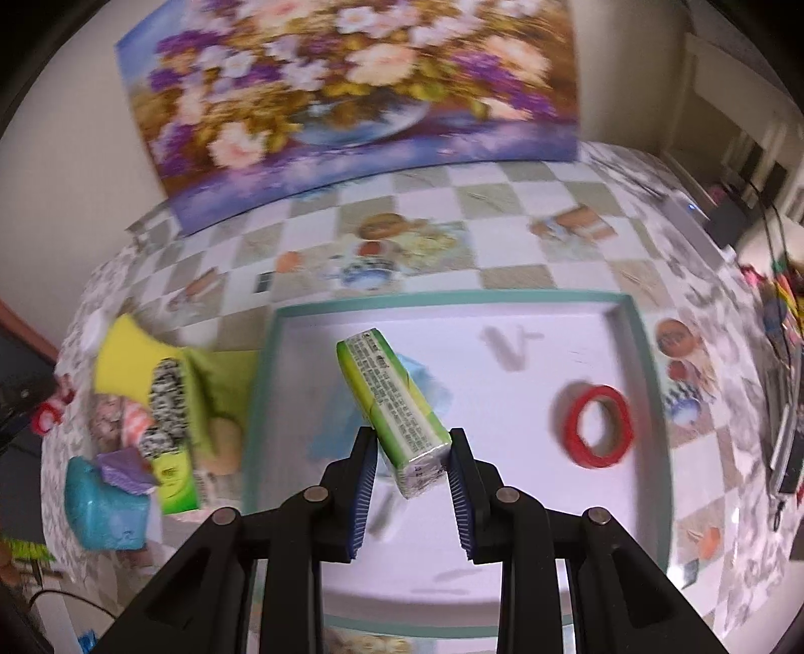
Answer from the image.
Facing the camera, which way do I nudge the green tissue pack at pixel (395,408) so it gets nearer the leopard scrunchie, my left or right?
right
If the camera image is displayed rotated a half-turn, which side, right or left, would the red tape roll be on relative to the small green pack at pixel (174,478)?
left
If the green tissue pack at pixel (395,408) is tapped gently on its right side as the camera sees it, so it shifts a bit, are the leopard scrunchie and the green tissue pack at pixel (395,408) closer together or further apart afterwards?
closer together
Between the small green pack at pixel (174,478) and the red tape roll, which has the smaller pixel column number, counting from the image's left edge: the red tape roll or the small green pack at pixel (174,478)?
the small green pack
